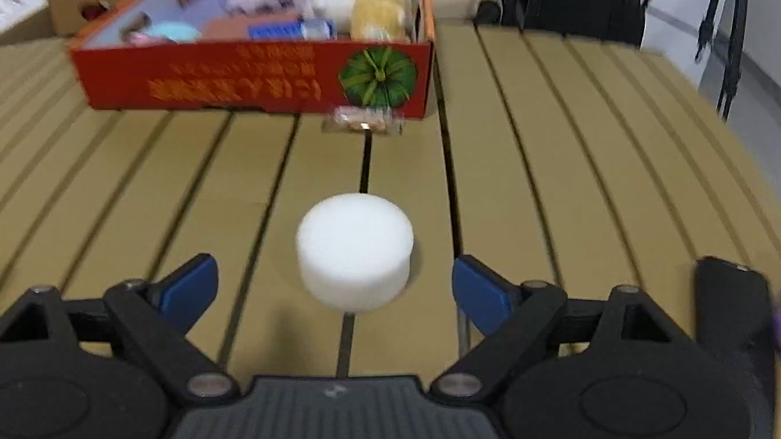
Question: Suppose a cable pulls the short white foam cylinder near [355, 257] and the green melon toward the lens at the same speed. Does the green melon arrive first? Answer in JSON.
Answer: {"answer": "no"}

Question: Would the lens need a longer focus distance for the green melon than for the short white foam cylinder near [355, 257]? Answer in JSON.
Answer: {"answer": "yes"}

